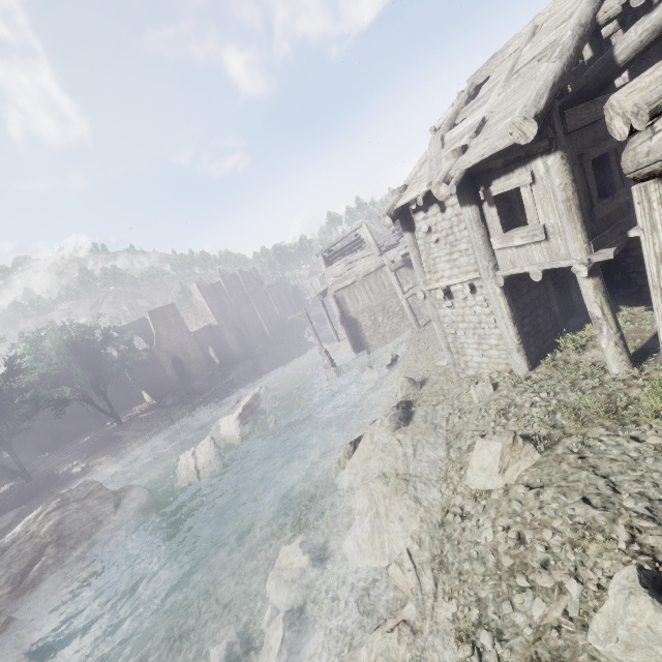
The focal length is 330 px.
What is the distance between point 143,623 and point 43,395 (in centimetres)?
2299

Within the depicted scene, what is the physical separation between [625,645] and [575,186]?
24.1ft

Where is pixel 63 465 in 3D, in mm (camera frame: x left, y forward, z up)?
(22404, 27734, -11310)

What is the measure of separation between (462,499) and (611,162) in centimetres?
803

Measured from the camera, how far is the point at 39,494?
23906 millimetres

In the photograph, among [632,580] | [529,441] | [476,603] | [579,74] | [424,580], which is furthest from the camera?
[579,74]

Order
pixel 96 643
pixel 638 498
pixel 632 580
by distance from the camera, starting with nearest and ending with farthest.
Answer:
pixel 632 580
pixel 638 498
pixel 96 643

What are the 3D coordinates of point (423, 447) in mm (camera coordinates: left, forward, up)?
(-2611, 9336, -3282)

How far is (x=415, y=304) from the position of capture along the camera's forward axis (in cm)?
2577

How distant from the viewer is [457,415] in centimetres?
990

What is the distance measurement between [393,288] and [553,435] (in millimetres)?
19866

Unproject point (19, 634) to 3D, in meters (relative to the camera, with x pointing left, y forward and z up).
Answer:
(9.94, 10.55, -9.68)

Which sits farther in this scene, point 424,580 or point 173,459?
point 173,459

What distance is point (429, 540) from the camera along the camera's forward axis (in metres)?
6.65

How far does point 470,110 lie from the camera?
10391 millimetres

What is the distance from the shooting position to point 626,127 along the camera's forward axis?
10.9ft

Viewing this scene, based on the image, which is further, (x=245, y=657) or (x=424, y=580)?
(x=245, y=657)

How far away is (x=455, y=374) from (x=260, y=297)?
4880 centimetres

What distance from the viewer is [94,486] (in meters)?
17.0

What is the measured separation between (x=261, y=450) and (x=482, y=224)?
1620 cm

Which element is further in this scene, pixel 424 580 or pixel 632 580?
pixel 424 580

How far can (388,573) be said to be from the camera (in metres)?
6.88

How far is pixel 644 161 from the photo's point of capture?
3.16 meters
